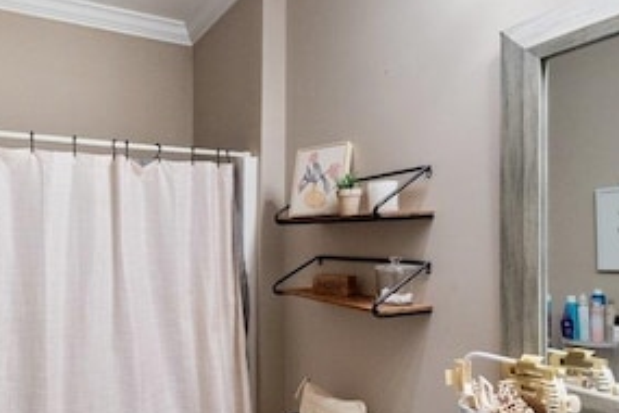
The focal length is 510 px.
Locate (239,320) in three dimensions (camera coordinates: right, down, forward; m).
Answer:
(-0.28, 0.44, 1.85)

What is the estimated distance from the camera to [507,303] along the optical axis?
1.18 meters

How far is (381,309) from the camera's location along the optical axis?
129 cm

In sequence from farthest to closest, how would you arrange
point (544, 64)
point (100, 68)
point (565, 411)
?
point (100, 68) > point (544, 64) > point (565, 411)

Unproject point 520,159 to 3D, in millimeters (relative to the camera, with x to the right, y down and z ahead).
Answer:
(421, -85, 1174)

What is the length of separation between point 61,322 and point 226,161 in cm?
90

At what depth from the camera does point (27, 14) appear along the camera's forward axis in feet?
7.10

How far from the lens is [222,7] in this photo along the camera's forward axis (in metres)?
2.28

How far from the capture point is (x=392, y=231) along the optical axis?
1495 mm

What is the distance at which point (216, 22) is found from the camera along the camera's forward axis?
2.36 meters

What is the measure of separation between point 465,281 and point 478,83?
0.46 m

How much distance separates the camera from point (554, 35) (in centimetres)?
115

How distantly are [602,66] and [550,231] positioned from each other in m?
0.32

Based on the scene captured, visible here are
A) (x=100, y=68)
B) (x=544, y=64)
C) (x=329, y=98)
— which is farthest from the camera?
(x=100, y=68)

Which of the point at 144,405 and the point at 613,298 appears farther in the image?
the point at 144,405

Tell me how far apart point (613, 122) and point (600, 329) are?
0.39m

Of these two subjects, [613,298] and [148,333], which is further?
[148,333]

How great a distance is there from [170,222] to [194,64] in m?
1.11

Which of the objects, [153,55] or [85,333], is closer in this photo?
[85,333]

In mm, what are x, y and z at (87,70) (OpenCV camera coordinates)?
(-1049, -617, 2294)

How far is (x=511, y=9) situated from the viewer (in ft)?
4.13

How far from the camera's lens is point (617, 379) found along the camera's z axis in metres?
1.03

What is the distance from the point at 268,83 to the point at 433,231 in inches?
36.9
